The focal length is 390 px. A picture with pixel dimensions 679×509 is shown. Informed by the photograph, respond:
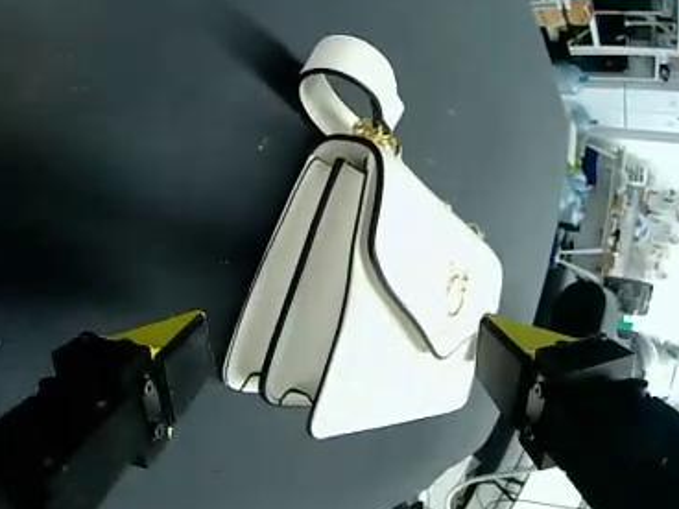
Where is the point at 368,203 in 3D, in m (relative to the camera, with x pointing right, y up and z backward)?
(0.011, 0.020, -0.153)

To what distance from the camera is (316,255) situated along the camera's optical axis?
16.6 centimetres

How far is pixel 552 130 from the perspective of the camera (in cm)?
58.5

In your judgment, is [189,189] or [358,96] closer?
[189,189]

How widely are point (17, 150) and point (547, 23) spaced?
1.267m

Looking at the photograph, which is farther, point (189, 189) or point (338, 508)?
point (338, 508)

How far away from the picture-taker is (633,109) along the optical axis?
3.239m

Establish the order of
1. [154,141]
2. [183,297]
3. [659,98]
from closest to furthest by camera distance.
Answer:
[154,141] → [183,297] → [659,98]

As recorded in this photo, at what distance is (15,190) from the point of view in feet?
0.320

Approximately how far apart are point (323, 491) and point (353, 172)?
0.259 meters

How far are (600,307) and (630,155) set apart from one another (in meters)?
5.194

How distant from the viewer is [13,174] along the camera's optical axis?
9.6cm

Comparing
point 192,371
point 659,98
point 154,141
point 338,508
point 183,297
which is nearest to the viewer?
point 192,371

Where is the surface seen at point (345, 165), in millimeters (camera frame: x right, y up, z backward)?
(3, 40, -173)

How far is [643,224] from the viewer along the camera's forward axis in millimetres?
3915

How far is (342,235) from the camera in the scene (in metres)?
0.165

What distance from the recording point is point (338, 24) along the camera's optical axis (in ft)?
0.606

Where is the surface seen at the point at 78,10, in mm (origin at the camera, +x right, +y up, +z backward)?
(-94, 81, -94)

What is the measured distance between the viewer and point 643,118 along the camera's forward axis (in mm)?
3316

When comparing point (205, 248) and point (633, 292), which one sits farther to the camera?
point (633, 292)

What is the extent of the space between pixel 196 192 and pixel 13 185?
76 millimetres

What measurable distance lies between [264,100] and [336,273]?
8.4cm

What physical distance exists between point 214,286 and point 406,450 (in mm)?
314
